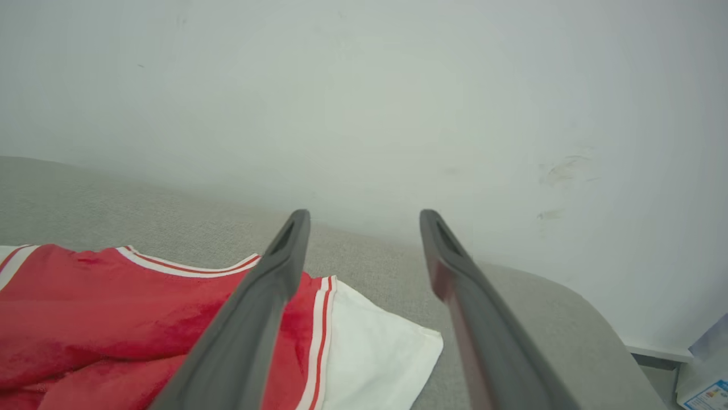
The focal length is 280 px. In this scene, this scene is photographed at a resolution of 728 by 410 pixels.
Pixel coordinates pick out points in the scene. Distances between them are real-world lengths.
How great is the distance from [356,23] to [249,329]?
508 mm

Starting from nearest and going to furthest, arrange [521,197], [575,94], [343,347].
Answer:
[343,347], [575,94], [521,197]

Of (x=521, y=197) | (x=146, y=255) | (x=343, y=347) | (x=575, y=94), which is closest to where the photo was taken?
(x=343, y=347)

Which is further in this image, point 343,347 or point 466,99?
point 466,99

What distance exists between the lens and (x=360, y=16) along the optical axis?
45.0 centimetres

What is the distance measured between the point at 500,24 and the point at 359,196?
390 mm

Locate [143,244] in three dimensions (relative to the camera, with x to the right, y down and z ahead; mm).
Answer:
(-260, 49, 321)

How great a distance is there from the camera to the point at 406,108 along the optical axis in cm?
50.5

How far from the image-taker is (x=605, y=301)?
627mm

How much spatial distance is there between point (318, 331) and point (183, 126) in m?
0.567

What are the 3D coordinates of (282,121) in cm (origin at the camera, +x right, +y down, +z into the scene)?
(-15.8, -16.2, 55.0)

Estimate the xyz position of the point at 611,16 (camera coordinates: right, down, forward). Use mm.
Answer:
(378, -282, 397)

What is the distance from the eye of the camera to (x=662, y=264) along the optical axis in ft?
1.846

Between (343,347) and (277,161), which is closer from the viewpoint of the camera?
(343,347)

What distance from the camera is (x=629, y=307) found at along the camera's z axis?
2.045ft

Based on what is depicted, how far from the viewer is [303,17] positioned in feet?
1.519

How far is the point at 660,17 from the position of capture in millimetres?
386

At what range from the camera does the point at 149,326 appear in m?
0.197

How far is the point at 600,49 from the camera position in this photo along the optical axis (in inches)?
16.45

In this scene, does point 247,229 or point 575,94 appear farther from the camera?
point 575,94

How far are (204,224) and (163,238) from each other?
53mm

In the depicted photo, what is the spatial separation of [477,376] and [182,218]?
424 millimetres

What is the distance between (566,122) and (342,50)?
408 millimetres
